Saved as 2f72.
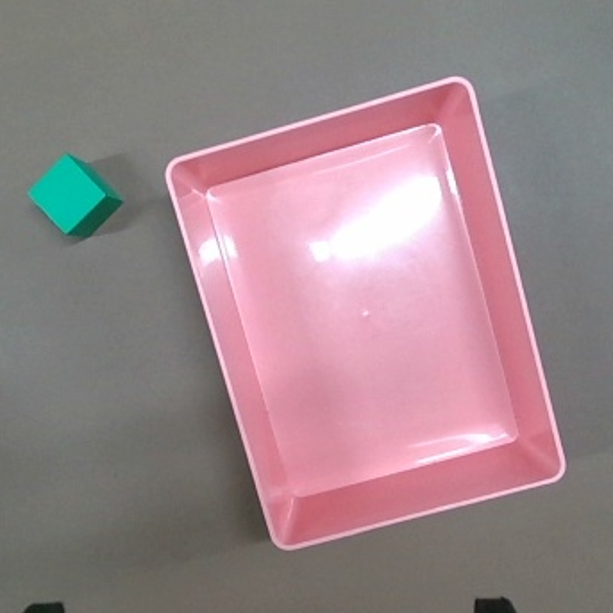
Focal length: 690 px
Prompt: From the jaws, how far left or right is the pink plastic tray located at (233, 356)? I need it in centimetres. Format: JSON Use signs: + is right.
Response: {"right_cm": -5.5}

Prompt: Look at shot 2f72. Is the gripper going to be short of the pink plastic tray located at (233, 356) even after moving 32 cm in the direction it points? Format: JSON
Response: {"answer": true}

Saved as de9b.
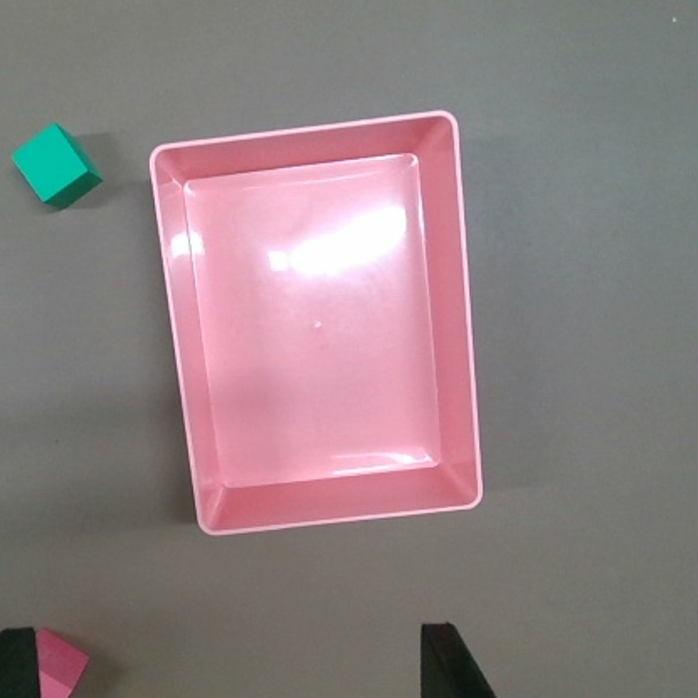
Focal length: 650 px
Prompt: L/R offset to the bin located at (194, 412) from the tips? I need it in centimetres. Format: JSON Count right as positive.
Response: {"right_cm": -5.4}

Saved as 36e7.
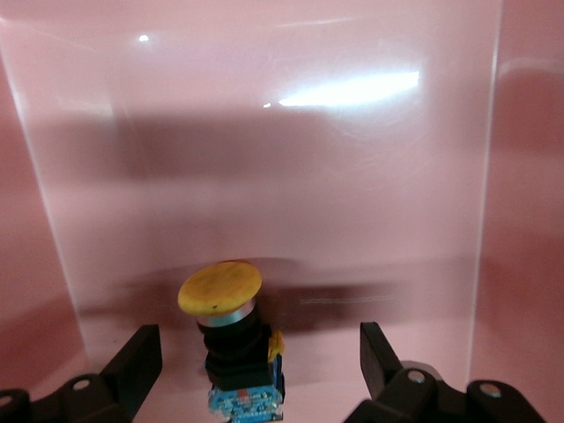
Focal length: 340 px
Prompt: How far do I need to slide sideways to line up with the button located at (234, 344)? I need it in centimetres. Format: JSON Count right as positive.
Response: {"right_cm": -1.2}

